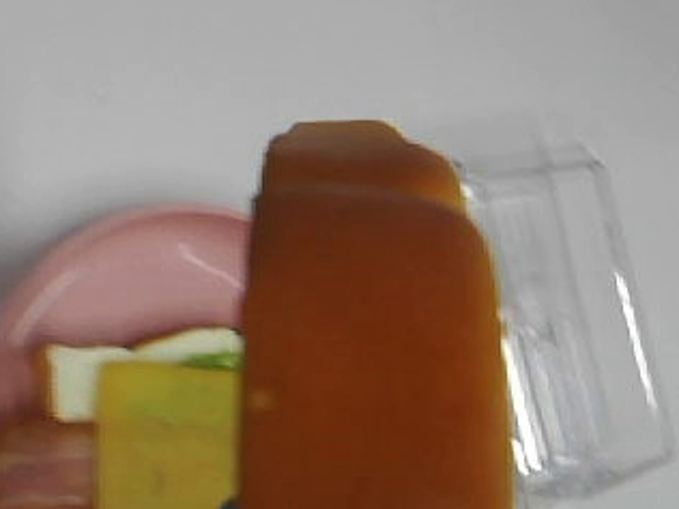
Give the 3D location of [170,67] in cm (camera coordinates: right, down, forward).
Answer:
(-7.9, -8.8, 50.4)

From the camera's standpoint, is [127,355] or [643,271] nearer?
[127,355]

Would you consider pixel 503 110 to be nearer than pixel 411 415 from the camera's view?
No

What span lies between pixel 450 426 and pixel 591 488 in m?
0.622

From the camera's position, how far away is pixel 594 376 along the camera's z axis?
68.4 cm

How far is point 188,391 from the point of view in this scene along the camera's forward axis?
429 mm

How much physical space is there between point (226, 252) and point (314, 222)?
415mm

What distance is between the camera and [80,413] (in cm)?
41.1

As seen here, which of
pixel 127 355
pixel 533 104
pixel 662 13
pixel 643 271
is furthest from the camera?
pixel 662 13

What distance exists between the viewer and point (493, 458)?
0.074m

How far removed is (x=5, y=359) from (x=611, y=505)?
41.6 centimetres

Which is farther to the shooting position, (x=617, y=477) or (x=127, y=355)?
(x=617, y=477)

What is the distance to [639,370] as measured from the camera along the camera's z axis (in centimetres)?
71.9

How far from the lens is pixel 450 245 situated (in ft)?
0.264

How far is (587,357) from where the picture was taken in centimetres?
68.1

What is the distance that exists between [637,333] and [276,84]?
1.070ft

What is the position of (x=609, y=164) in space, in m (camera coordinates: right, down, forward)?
(0.188, -0.063, 0.741)

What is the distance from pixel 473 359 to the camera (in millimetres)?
75

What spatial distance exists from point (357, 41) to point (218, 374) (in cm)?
23.6

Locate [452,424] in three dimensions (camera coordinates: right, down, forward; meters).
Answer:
(0.008, 0.012, 0.073)

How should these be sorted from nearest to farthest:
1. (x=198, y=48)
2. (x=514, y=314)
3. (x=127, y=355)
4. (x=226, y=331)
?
1. (x=127, y=355)
2. (x=226, y=331)
3. (x=198, y=48)
4. (x=514, y=314)

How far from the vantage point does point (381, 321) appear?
0.075m

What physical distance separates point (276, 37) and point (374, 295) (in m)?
0.493
